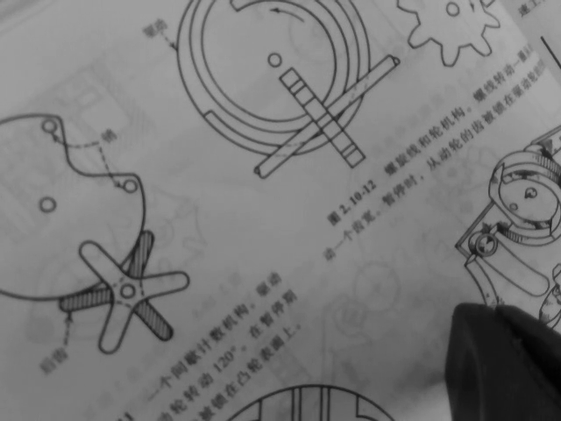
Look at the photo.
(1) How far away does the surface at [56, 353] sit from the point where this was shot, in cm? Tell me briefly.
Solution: It's roughly 11 centimetres from the lens.
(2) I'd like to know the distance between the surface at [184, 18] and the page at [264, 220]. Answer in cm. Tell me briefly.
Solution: About 5 centimetres.
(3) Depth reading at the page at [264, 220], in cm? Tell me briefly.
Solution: About 12 centimetres.
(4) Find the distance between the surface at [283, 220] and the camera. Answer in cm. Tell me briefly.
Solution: Maybe 12 centimetres.
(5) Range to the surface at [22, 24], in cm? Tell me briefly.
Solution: 12 centimetres.
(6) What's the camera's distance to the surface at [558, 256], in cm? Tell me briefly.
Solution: Roughly 13 centimetres.
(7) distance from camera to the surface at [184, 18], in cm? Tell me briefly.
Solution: About 12 centimetres from the camera.
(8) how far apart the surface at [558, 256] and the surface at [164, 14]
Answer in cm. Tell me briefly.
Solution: Straight line: 11 centimetres.
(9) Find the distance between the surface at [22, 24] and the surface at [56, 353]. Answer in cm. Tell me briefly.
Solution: I get 7 centimetres.
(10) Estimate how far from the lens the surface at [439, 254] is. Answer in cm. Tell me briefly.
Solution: Looks like 13 centimetres.
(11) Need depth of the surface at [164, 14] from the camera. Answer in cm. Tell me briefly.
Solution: About 12 centimetres.
